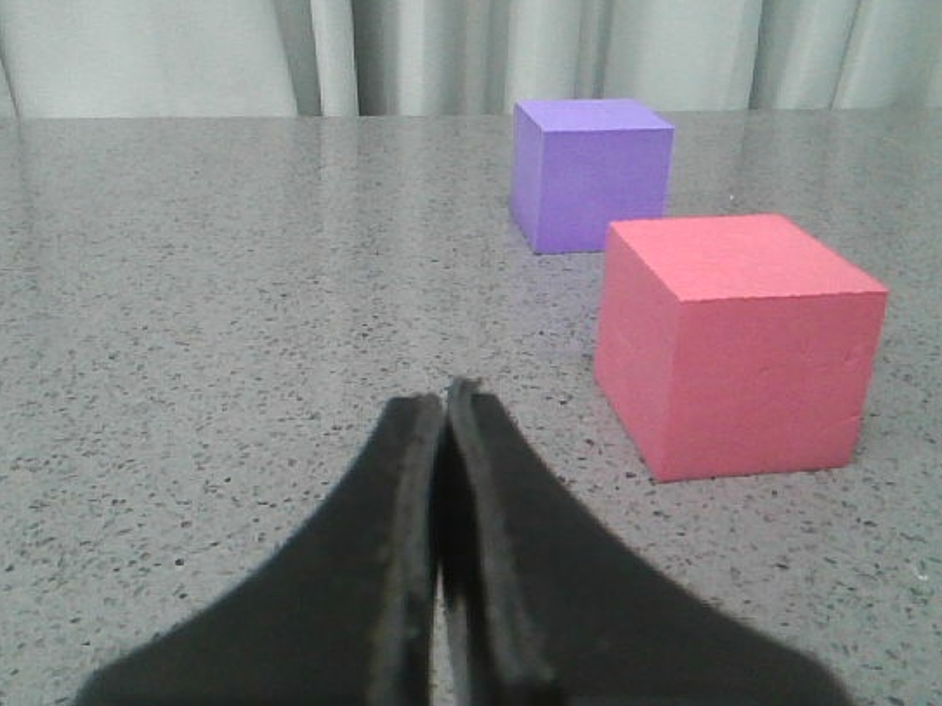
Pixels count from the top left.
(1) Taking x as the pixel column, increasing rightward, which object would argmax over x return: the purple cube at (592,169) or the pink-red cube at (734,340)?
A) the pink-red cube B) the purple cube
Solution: A)
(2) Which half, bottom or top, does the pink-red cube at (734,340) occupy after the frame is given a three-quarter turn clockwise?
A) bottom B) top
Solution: B)
